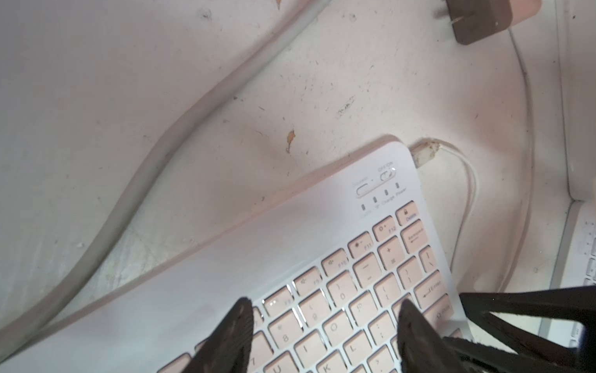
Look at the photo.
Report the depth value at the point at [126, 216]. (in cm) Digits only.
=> 11.6
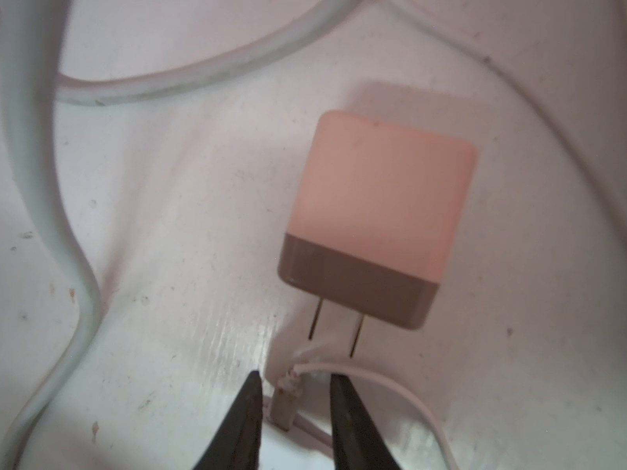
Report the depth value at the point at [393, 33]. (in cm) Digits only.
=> 8.4
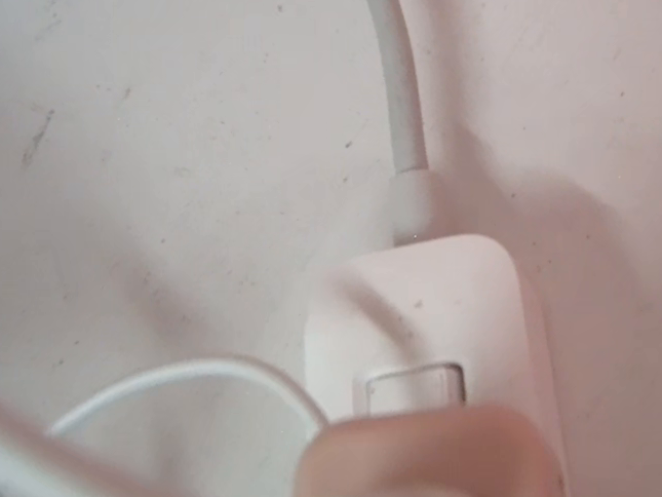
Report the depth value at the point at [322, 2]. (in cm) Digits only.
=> 18.5
